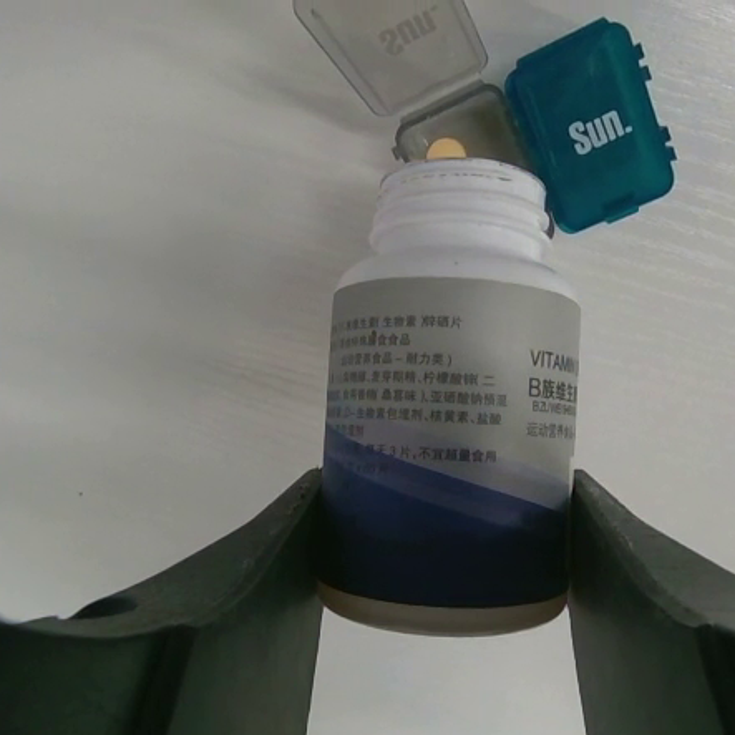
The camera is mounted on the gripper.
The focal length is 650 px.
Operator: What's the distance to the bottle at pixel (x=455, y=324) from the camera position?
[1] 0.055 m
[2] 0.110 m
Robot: [2]
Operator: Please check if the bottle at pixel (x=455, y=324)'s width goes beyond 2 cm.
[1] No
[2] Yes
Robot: [2]
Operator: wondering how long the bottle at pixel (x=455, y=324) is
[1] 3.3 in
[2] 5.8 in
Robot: [1]
